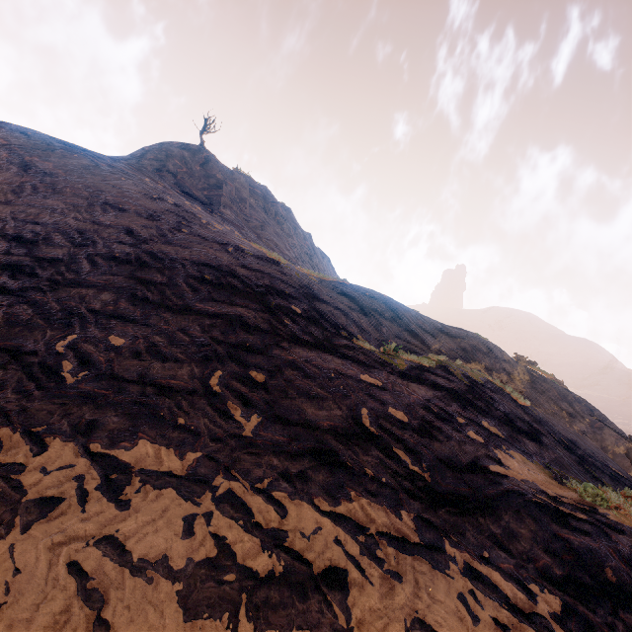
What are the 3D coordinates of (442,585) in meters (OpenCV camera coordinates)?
(1.38, 2.93, 3.44)

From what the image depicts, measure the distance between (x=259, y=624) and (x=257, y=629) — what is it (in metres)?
0.04

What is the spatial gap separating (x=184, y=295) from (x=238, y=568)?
716 cm

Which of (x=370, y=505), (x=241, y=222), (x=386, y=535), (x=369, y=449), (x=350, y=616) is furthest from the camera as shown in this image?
(x=241, y=222)

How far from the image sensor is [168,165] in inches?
1034

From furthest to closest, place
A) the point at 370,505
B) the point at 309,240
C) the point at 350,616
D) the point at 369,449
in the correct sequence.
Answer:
the point at 309,240
the point at 369,449
the point at 370,505
the point at 350,616

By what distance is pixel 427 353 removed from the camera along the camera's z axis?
39.7 feet

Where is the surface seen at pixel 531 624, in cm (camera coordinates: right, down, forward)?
(229, 327, 335)

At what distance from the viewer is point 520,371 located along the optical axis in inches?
610

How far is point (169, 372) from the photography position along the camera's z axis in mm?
6008

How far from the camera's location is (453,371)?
963 centimetres

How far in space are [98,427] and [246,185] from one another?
31369 mm

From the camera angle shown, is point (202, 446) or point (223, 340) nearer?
point (202, 446)

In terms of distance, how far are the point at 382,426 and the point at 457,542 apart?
220 centimetres

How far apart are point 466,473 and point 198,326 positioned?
6.40 meters

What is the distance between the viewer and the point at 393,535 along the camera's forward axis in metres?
3.89

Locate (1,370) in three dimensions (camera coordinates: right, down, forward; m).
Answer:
(-5.05, 0.88, 5.07)

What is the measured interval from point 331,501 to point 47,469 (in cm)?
337

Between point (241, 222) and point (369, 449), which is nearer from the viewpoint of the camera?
point (369, 449)

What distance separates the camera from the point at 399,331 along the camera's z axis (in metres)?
12.6

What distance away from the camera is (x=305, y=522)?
373cm

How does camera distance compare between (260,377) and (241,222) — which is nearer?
(260,377)

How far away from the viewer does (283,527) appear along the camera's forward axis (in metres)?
3.59
